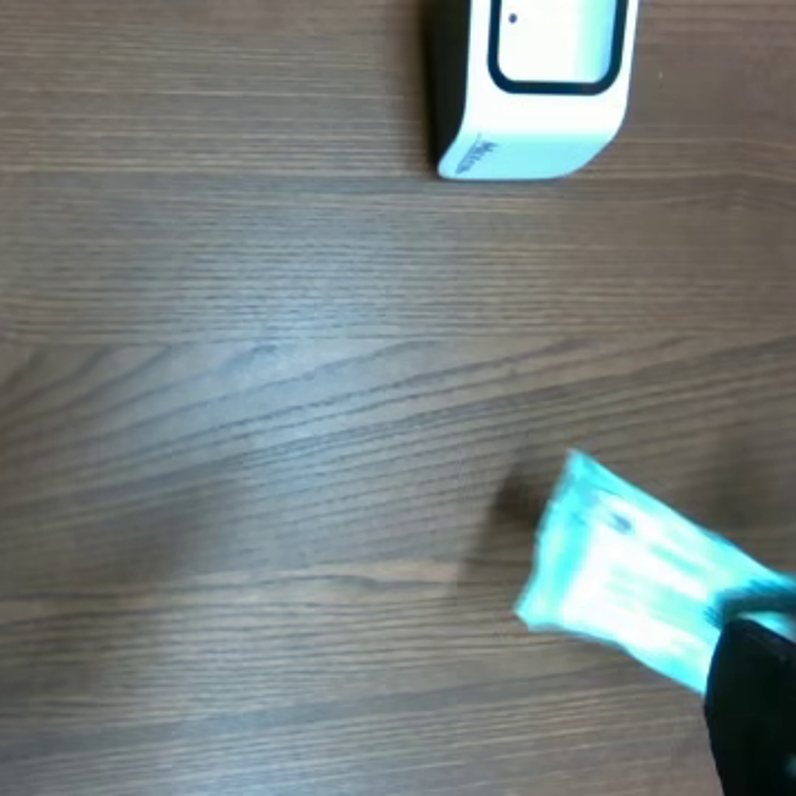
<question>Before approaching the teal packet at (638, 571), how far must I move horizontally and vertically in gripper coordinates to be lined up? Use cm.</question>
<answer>Right by 15.0 centimetres; down by 14.8 centimetres.</answer>
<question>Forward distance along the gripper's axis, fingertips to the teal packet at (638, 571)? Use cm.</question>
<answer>About 19.9 centimetres.</answer>
